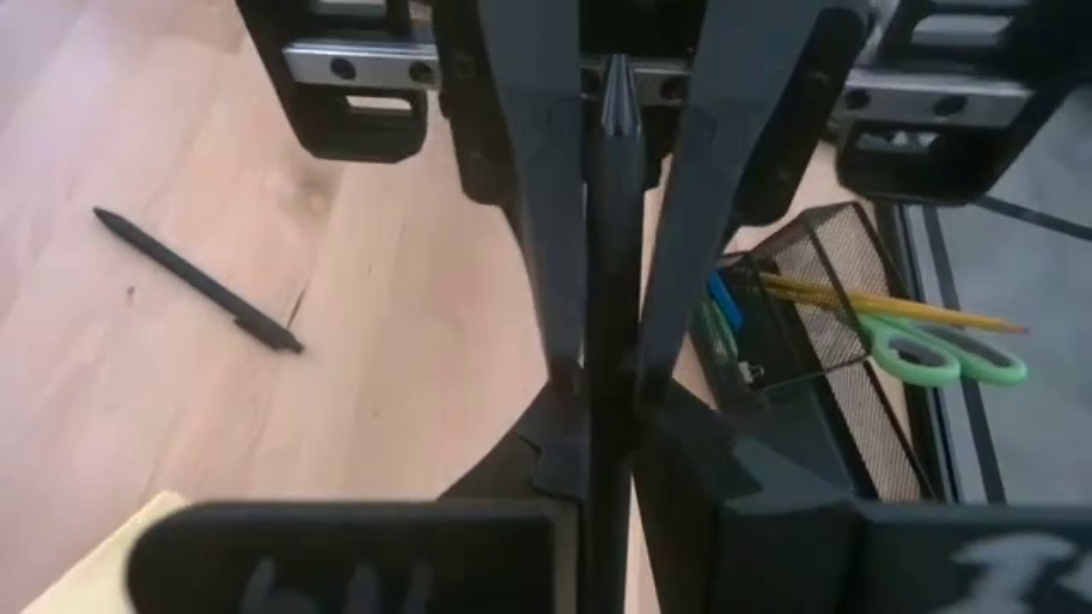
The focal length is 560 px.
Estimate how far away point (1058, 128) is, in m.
2.534
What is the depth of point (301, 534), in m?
0.035
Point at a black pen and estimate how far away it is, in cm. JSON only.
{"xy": [256, 323], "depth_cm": 32.4}
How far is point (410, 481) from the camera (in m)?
0.325
